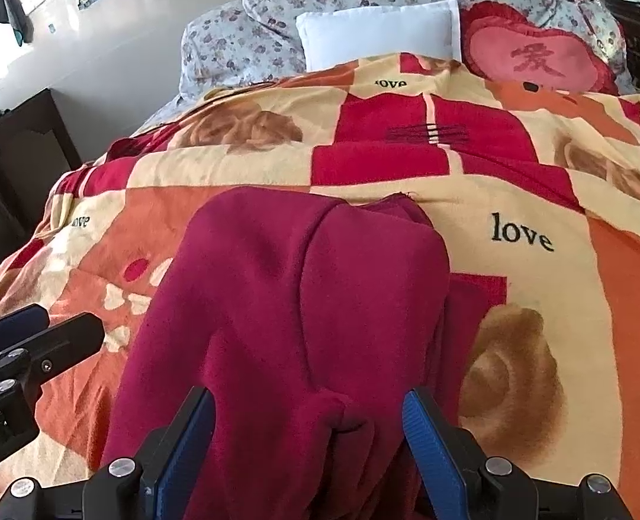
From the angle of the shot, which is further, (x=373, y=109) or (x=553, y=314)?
(x=373, y=109)

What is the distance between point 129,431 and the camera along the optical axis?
16.6 cm

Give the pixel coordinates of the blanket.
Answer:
(626, 295)

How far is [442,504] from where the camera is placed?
6.7 centimetres

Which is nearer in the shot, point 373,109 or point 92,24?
point 373,109

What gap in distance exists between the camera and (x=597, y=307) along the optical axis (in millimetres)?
220

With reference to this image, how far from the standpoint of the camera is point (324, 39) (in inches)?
31.17

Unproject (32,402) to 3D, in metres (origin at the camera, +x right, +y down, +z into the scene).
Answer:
(-0.091, 0.042, 0.083)

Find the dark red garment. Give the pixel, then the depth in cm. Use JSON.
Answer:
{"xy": [294, 330], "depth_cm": 18.4}

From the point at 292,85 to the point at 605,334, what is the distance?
0.547m

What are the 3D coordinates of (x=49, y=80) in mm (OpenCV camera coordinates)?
(-1313, -953, 1291)

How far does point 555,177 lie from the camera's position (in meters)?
0.297

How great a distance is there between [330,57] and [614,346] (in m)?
0.832

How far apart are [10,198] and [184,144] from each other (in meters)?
2.253

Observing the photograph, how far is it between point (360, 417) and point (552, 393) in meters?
0.140

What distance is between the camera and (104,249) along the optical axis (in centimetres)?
38.0

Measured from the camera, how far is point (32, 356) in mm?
98

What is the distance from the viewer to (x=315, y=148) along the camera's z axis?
372mm

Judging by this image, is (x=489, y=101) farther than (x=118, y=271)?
Yes
